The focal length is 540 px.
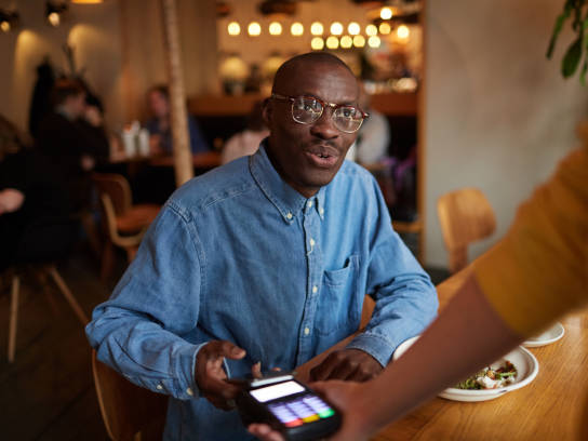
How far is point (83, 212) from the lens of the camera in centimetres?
477

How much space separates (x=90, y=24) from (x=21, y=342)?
5407 mm

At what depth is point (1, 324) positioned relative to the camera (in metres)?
3.68

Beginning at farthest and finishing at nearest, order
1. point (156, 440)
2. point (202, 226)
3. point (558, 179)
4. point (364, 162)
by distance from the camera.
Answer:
point (364, 162), point (156, 440), point (202, 226), point (558, 179)

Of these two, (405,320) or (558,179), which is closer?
(558,179)

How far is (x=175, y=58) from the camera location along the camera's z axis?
343 cm

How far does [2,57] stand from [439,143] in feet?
24.7

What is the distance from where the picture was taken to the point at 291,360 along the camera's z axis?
129cm

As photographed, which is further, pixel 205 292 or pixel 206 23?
pixel 206 23

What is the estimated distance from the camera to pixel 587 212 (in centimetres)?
46

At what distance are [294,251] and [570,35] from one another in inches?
124

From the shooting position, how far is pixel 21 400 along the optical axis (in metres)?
2.74

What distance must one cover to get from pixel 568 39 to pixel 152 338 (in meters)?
3.52

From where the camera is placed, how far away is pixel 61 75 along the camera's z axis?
24.2ft

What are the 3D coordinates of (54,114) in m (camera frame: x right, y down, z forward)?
(-2.12, -0.95, 4.81)

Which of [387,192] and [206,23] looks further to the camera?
[206,23]

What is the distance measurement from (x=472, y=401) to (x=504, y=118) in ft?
11.0

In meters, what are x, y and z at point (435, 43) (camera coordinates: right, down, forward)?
(1.06, -1.33, 4.06)

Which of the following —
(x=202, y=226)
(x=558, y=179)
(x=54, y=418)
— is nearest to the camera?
(x=558, y=179)

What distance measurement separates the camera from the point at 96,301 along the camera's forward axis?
4018mm

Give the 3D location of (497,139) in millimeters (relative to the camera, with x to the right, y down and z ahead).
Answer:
(1499, -593, 3976)

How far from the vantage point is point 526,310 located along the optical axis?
0.50m

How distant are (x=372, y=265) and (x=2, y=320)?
327 centimetres
